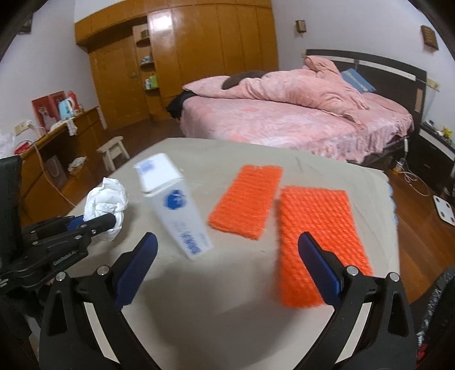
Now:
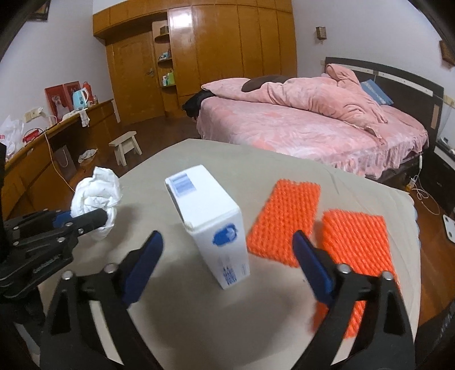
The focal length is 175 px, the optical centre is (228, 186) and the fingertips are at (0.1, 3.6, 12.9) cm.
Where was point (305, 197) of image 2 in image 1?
[266, 178]
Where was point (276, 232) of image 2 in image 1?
[236, 209]
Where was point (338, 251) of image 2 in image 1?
[294, 222]
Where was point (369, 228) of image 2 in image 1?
[329, 202]
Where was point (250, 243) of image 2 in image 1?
[211, 219]
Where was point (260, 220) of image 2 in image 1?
[222, 200]
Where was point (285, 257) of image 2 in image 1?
[243, 230]
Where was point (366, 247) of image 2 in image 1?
[327, 219]
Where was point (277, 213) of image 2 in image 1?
[237, 193]
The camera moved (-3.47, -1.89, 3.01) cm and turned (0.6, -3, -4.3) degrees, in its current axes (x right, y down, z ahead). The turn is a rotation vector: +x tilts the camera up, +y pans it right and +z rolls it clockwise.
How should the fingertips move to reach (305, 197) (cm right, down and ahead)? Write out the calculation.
Same point in image 1: (266, 178)
Lens distortion: too large to triangulate
Estimated depth ≈ 21.6 cm
Right of the camera ≈ 10.3 cm
Down from the camera ≈ 1.4 cm
Offset = (right, down, depth) - fingertips = (10.3, 1.4, 21.6) - (0.1, 3.6, 12.9) = (10.2, -2.2, 8.7) cm
If I closed now, would that point be between the fingertips? no
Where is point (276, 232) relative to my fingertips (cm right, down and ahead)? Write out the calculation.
Same point in image 1: (236, 209)
Lens distortion: too large to triangulate
Estimated depth ≈ 18.1 cm
Right of the camera ≈ 5.3 cm
Down from the camera ≈ 5.0 cm
Offset = (right, down, depth) - fingertips = (5.3, 5.0, 18.1) - (0.1, 3.6, 12.9) = (5.2, 1.4, 5.2) cm
If I closed now, would that point be between the fingertips? no
